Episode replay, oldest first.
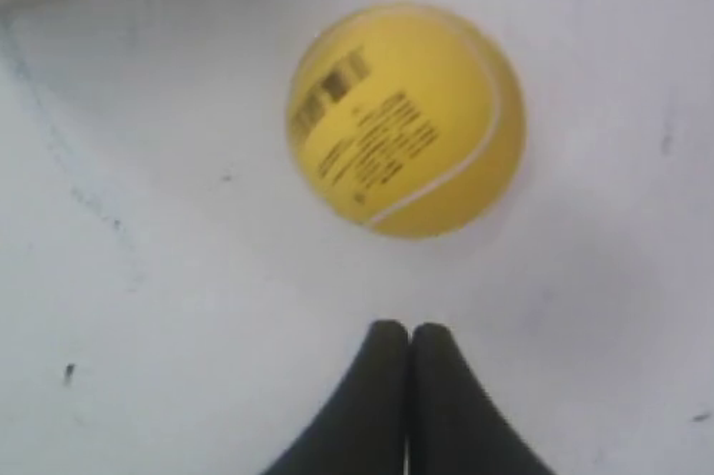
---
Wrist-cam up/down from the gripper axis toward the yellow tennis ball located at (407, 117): up
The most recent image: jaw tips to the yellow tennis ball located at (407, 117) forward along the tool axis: 1.9 inches
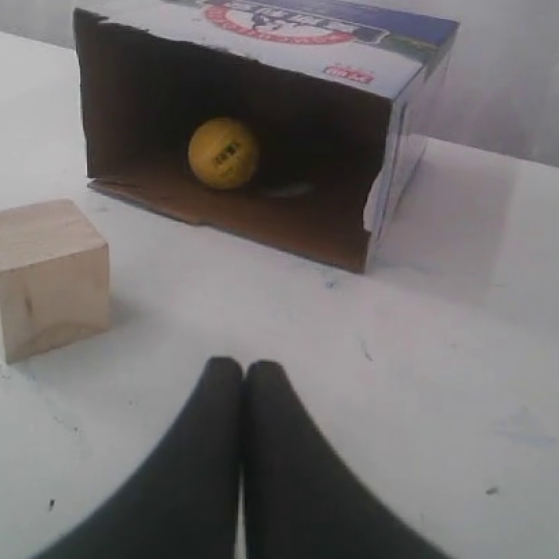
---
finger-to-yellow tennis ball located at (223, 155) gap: 16.2 inches
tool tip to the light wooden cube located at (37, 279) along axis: 8.7 inches
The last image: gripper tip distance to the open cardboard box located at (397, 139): 13.9 inches
